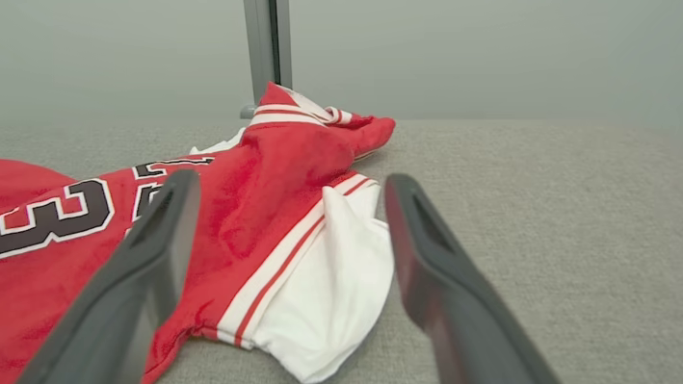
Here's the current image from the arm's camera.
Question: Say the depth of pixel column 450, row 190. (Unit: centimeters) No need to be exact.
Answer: 34 centimeters

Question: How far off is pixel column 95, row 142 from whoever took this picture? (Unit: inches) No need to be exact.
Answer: 16 inches

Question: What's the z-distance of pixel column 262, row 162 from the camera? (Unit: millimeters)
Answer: 293 millimeters

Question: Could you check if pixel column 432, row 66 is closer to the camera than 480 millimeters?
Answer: no

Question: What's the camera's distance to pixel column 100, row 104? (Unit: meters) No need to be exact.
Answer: 0.74 meters

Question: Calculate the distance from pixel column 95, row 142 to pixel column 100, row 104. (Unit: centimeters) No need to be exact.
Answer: 39 centimeters

